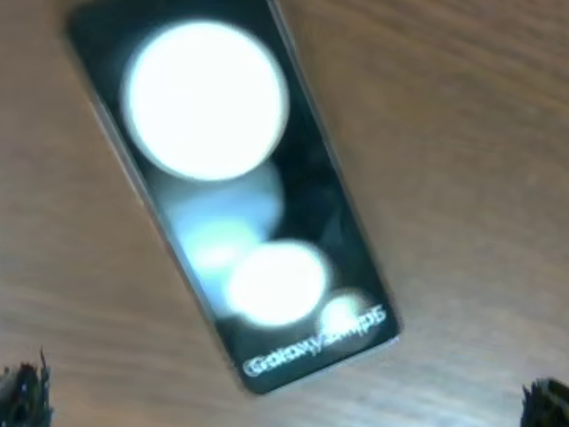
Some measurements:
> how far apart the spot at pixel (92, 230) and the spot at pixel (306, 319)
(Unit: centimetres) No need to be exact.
That's roughly 9 centimetres.
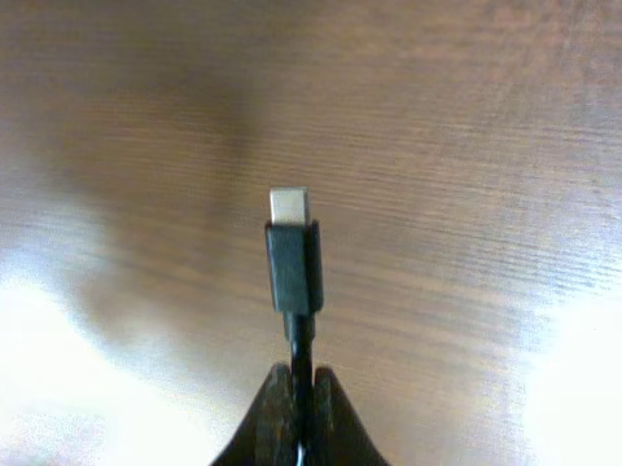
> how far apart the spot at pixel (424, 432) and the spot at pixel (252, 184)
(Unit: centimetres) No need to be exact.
That's roughly 13 centimetres.
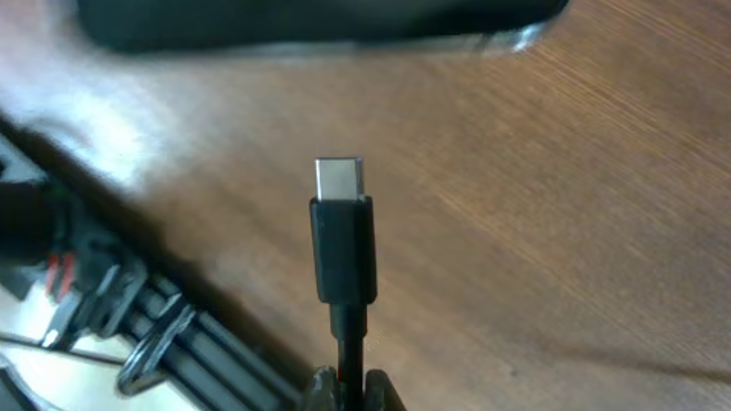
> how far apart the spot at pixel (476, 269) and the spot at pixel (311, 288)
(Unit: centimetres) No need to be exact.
That's roughly 11 centimetres.
